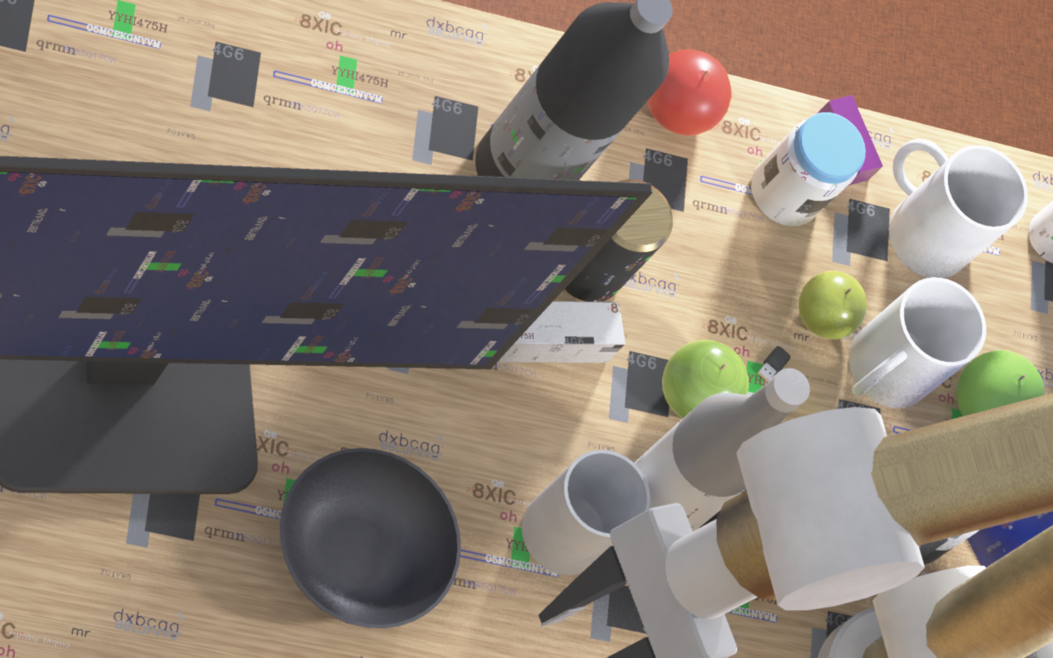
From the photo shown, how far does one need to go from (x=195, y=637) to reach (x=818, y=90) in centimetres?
173.2

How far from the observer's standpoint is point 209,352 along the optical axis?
2.61m

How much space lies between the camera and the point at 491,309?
101.80 inches

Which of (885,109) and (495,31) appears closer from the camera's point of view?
(495,31)

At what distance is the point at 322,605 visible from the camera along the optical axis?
263.1cm

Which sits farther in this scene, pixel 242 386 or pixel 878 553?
pixel 242 386

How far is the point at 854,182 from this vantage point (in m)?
3.00

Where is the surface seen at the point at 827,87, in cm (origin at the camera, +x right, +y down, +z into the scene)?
(37.6, -30.2, 415.9)

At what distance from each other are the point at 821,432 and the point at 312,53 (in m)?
0.86

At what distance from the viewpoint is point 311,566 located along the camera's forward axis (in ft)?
8.80

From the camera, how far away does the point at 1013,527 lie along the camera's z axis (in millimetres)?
2840

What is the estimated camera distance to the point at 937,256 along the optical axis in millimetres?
2959

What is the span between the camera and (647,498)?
8.855ft

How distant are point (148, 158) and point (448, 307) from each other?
350mm

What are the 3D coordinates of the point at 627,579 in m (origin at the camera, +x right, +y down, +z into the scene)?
(0.069, 0.173, 2.289)

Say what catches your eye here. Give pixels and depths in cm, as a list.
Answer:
- plug [774,363]: 289.6 cm
- bottle [712,444]: 262.0 cm

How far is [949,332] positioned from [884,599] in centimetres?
31.6

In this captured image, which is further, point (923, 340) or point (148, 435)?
point (923, 340)
